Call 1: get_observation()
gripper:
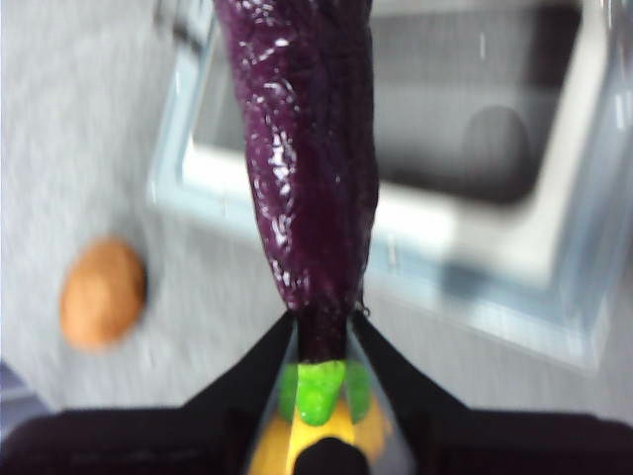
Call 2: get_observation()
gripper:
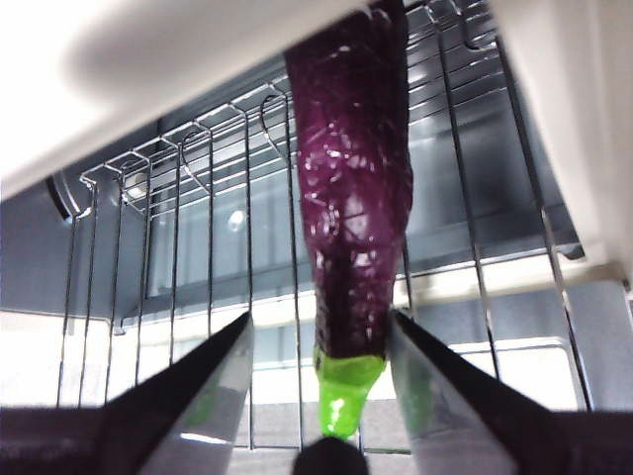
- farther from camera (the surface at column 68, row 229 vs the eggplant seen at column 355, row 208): surface at column 68, row 229
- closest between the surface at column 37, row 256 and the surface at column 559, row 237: surface at column 559, row 237
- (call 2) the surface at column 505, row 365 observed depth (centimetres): 16.1
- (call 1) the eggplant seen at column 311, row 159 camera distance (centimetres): 10.4
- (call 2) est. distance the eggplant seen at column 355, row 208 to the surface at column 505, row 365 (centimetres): 9.6
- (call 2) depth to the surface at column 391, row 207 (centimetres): 10.7
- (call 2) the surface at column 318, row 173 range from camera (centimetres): 10.5
